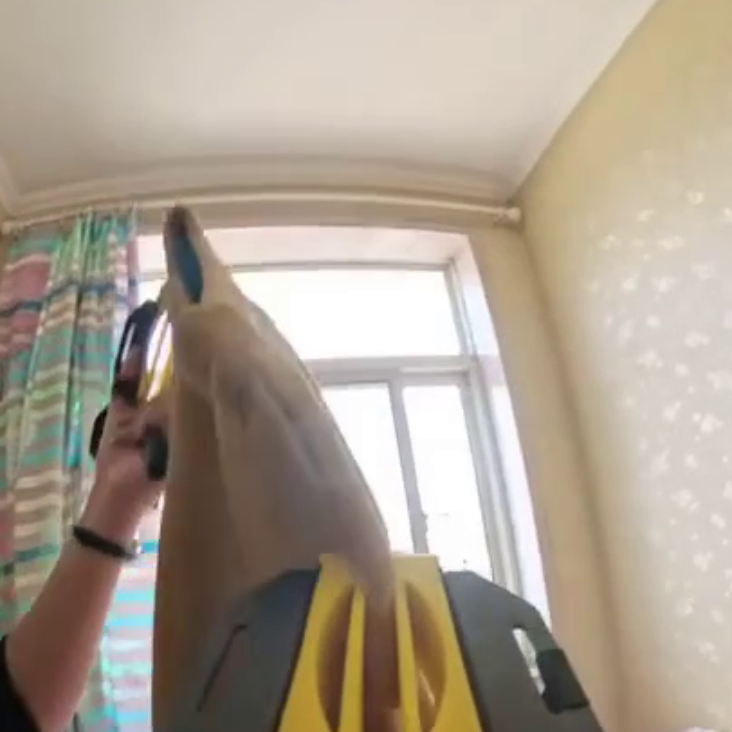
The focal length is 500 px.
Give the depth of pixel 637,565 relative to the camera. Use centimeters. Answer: Around 181.0 cm.
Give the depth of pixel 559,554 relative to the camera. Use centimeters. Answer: Around 201.2 cm.
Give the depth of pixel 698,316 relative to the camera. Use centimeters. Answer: Around 160.6 cm.
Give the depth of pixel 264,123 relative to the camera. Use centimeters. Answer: Around 227.0 cm.
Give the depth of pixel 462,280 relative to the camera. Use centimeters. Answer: Around 274.6 cm.
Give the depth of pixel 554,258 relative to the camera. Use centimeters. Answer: Around 248.7 cm.
